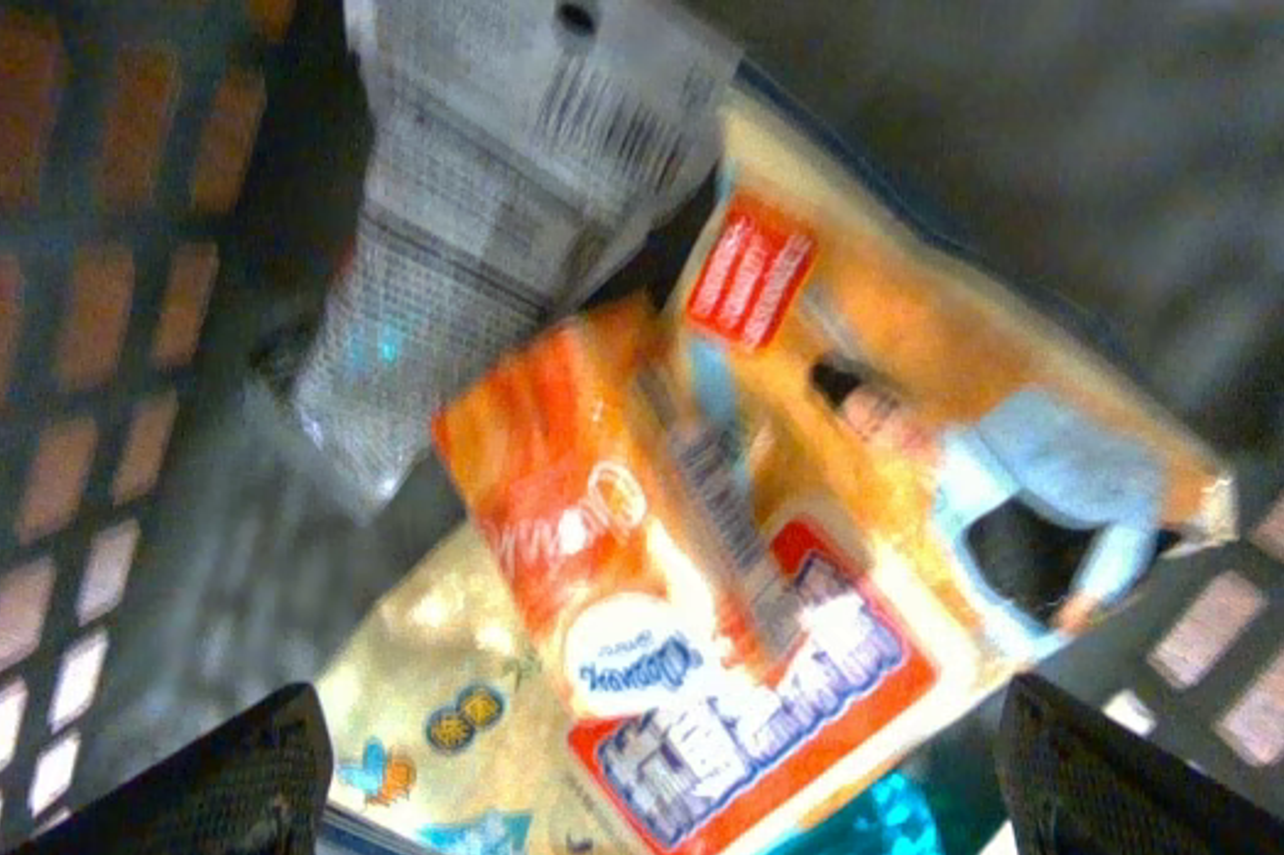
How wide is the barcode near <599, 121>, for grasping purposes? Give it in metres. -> 0.013 metres.
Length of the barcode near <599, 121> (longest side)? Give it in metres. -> 0.031 metres.
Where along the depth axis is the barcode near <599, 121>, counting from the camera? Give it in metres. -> 0.159 metres.
